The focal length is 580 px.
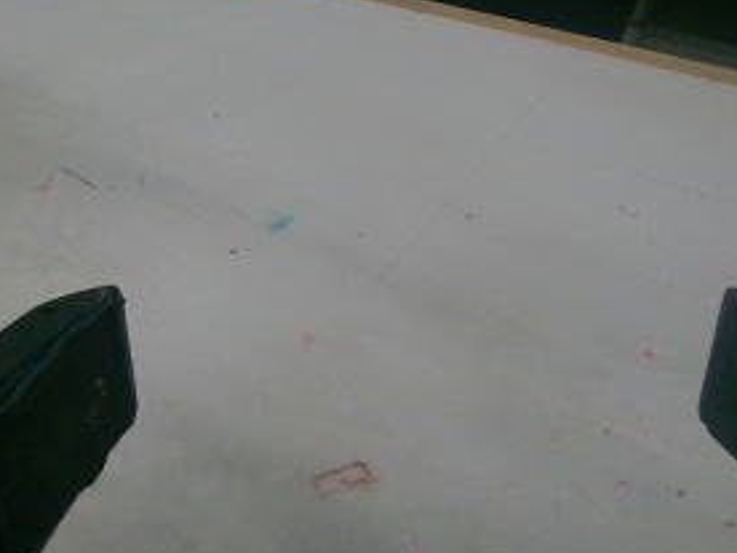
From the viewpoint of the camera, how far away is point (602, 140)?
0.936ft

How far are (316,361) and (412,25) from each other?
1.040 ft

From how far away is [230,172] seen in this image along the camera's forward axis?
0.24 m

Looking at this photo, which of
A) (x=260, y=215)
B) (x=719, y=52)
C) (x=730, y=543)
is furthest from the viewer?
(x=719, y=52)

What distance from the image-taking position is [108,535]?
4.74 inches

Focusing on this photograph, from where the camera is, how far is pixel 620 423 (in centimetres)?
15.4

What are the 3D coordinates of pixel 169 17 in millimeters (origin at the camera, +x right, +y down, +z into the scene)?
(-132, -172, 383)

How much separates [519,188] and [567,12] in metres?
1.55

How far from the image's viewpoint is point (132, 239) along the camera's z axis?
0.20 m

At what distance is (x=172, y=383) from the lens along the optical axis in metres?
0.15

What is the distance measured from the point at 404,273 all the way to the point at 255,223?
0.06 metres

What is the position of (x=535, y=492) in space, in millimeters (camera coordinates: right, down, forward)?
(40, 52, 136)

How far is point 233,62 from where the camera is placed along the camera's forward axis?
328mm

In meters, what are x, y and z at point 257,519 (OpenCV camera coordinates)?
(-0.025, 0.054, 0.126)

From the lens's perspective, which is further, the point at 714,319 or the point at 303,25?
the point at 303,25

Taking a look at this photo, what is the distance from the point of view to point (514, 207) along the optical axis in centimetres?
23.2

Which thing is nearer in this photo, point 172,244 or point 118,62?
point 172,244

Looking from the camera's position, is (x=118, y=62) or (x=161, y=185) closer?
(x=161, y=185)

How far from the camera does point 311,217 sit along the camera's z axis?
215 millimetres

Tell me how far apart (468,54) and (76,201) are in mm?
257

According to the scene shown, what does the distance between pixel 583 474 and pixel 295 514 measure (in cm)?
7.1

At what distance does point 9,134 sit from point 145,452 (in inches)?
7.23

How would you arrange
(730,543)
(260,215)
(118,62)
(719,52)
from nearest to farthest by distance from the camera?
1. (730,543)
2. (260,215)
3. (118,62)
4. (719,52)
